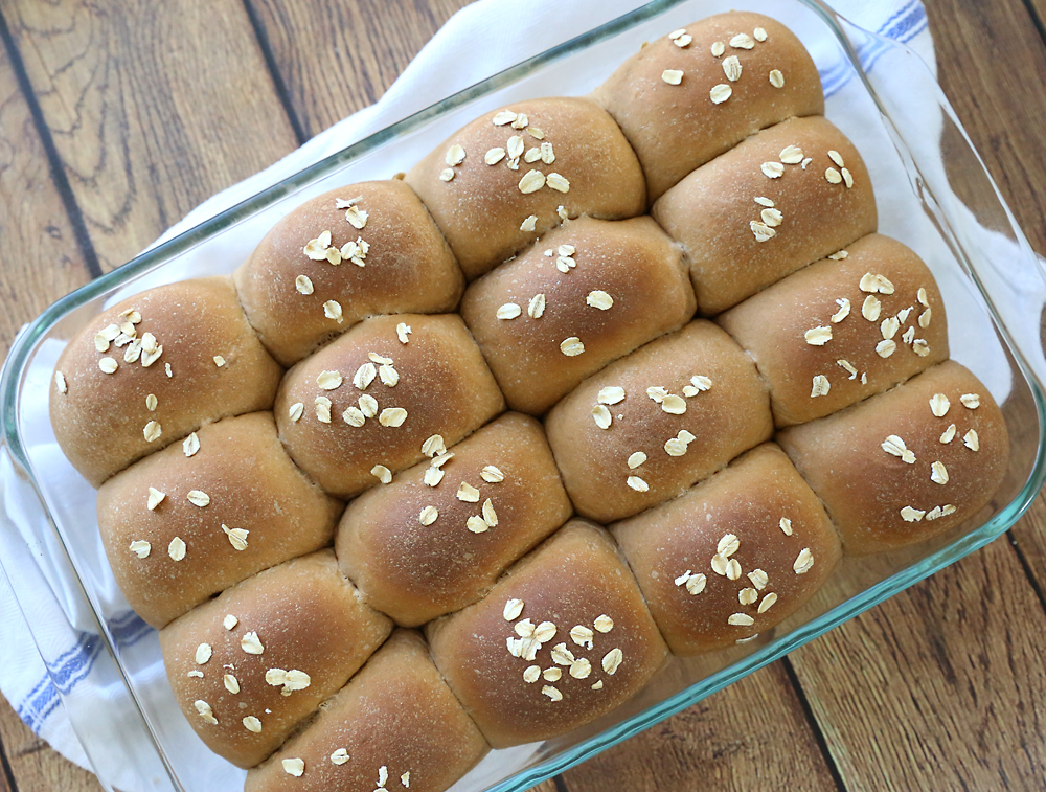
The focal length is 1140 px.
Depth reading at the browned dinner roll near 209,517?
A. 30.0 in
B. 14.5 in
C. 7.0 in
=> B
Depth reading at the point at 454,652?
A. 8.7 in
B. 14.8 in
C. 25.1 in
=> B
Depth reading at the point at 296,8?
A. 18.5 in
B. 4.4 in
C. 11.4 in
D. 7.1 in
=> A
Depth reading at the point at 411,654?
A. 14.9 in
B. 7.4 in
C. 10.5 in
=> A
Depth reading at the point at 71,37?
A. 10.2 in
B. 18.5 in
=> B
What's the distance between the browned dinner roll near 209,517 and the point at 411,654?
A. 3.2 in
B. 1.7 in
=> A
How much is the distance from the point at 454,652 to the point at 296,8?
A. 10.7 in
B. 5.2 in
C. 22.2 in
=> A
